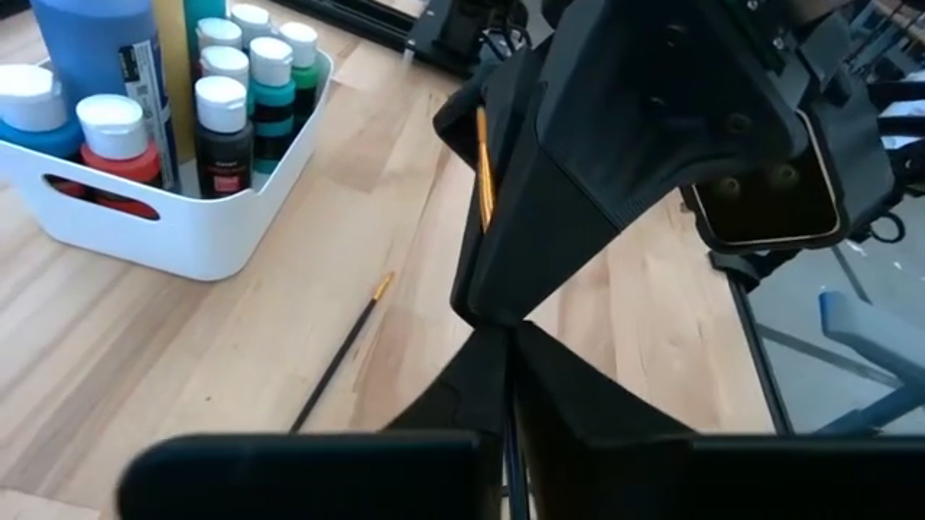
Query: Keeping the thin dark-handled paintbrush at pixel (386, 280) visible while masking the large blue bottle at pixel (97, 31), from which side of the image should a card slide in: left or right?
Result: left
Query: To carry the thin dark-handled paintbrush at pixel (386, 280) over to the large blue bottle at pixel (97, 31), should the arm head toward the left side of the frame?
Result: yes
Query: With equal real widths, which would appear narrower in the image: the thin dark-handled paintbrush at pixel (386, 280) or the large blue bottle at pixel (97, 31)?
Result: the thin dark-handled paintbrush
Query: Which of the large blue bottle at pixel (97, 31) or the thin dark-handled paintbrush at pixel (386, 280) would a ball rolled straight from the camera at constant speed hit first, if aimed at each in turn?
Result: the large blue bottle
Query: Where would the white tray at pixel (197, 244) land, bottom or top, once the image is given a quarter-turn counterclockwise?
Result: bottom
